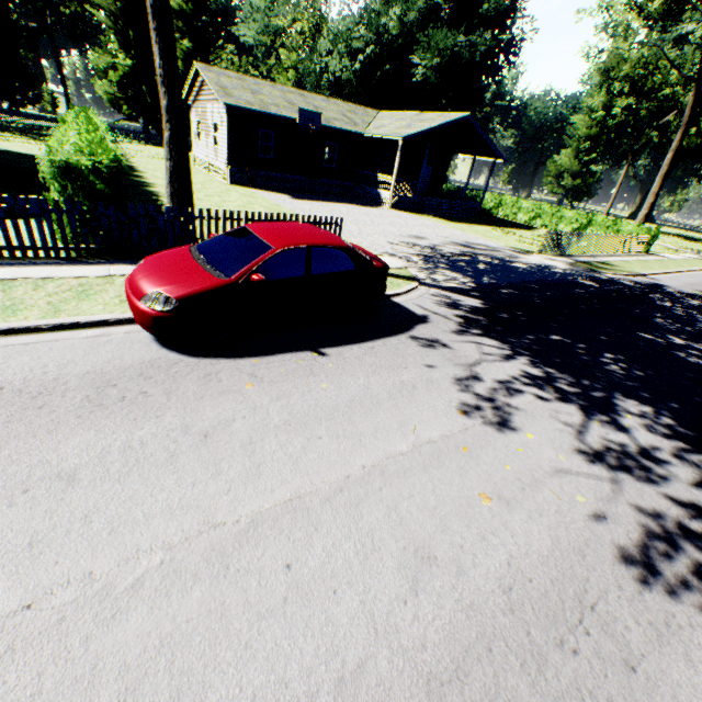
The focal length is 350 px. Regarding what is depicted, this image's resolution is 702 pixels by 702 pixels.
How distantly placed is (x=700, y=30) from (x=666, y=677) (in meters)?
90.7

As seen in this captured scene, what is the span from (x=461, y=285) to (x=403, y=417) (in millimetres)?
7393

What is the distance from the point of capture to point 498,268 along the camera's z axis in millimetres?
13914

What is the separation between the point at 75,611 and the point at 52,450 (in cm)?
178

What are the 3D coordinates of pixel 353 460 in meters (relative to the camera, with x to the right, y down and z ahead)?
(0.03, 1.28, 4.11)

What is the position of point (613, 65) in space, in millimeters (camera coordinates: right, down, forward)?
(20793, -22616, 27781)

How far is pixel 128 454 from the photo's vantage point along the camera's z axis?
12.1ft

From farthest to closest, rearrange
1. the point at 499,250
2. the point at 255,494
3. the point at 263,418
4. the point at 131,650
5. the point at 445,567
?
the point at 499,250 → the point at 263,418 → the point at 255,494 → the point at 445,567 → the point at 131,650

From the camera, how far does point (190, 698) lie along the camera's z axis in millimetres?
2197

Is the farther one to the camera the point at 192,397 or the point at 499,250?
the point at 499,250

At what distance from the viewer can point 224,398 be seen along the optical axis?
470cm

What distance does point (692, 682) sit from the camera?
270cm

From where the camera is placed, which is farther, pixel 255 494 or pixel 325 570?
pixel 255 494

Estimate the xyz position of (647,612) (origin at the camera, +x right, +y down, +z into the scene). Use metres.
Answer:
(2.63, 2.32, 3.11)

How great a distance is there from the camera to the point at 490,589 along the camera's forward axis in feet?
10.1

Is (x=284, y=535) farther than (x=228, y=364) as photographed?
No

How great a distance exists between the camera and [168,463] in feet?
12.1

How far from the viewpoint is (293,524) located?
10.8ft

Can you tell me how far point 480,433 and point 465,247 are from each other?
562 inches

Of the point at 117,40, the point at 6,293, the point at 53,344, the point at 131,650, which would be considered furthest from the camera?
the point at 117,40

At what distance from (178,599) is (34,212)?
8.55 metres

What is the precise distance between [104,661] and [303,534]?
154 cm

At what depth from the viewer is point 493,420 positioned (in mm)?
5211
